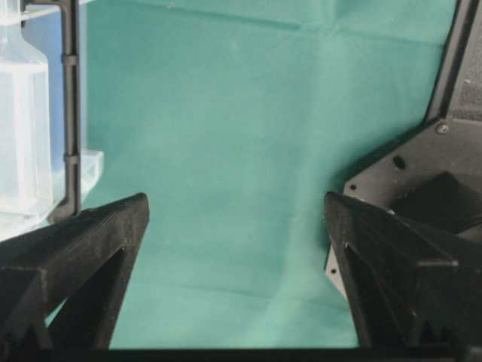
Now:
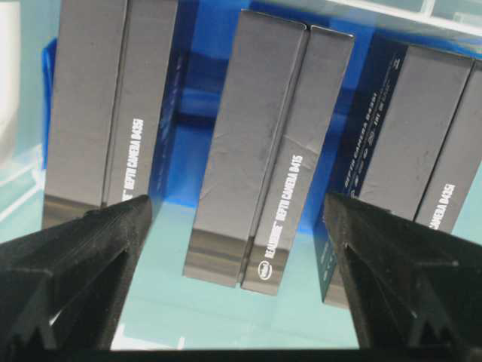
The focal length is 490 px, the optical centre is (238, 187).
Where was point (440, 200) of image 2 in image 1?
out of view
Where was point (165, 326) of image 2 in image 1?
out of view
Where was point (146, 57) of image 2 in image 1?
out of view
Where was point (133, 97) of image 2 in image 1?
out of view
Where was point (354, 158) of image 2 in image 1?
out of view
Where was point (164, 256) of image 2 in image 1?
out of view
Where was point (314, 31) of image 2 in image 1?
out of view
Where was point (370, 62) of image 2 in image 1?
out of view
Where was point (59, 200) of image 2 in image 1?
out of view
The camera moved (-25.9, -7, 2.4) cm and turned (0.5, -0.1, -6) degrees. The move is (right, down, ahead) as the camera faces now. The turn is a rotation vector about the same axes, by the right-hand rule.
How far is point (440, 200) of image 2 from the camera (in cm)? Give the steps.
In image 1: out of view, so can't triangulate
Depth: about 24.8 cm
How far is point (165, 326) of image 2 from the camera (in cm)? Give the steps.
In image 1: out of view, so can't triangulate
Depth: about 34.2 cm
